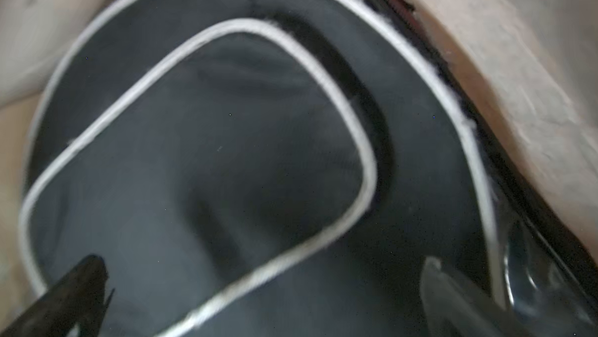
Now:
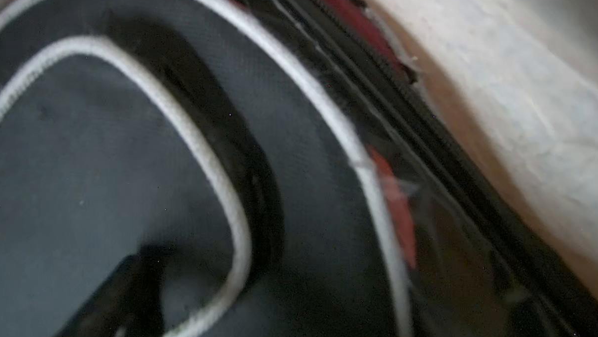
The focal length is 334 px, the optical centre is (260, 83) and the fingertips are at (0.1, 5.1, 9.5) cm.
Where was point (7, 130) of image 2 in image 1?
[162, 84]
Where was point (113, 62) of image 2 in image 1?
[279, 41]
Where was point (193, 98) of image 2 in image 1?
[334, 72]
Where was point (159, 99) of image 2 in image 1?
[317, 72]
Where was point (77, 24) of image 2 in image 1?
[218, 3]
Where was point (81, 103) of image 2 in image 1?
[234, 69]
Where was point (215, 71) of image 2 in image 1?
[344, 52]
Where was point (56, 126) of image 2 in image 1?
[208, 84]
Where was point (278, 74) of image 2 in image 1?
[399, 60]
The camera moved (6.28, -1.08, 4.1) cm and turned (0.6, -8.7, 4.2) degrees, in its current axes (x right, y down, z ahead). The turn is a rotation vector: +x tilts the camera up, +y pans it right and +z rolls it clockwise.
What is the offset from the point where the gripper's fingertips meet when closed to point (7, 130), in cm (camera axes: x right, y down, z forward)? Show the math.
Match in image 1: (162, 84)
Lens distortion: small
Corrected for the turn = (162, 84) rotated by (-0.6, 8.7, -4.2) degrees = (216, 93)
Disparity in x = 216 − 7 = 209 px
Pixels from centre = 216 − 260 = -44 px
Depth = (focal length × move right − pixels from centre × move ahead) / disparity = (334 × 6.28 − (-44) × 4.1) / 209 = (2097.52 − (-180.4)) / 209 = 2277.92 / 209 = 10.9 cm
Right of the camera = (x − centre x) × depth / focal length = (7 − 260) × 10.9 / 334 = -8.3 cm
Down from the camera = (y − centre y) × depth / focal length = (130 − 83) × 10.9 / 334 = 1.5 cm
From the fingertips = (right, down, depth) − fingertips = (-8.3, 1.5, 10.9) − (0.1, 5.1, 9.5) = (-8.4, -3.6, 1.4) cm
Between the fingers? no
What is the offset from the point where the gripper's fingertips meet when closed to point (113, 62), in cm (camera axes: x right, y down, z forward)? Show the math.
Match in image 1: (279, 41)
Lens distortion: small
Corrected for the turn = (279, 41) rotated by (-0.6, 8.7, -4.2) degrees = (328, 41)
Disparity in x = 328 − 113 = 215 px
Pixels from centre = 328 − 260 = 68 px
Depth = (focal length × move right − pixels from centre × move ahead) / disparity = (334 × 6.28 − 68 × 4.1) / 215 = (2097.52 − 278.8) / 215 = 1818.72 / 215 = 8.5 cm
Right of the camera = (x − centre x) × depth / focal length = (113 − 260) × 8.5 / 334 = -3.7 cm
Down from the camera = (y − centre y) × depth / focal length = (62 − 83) × 8.5 / 334 = -0.5 cm
From the fingertips = (right, down, depth) − fingertips = (-3.7, -0.5, 8.5) − (0.1, 5.1, 9.5) = (-3.8, -5.6, -1.0) cm
Between the fingers? no
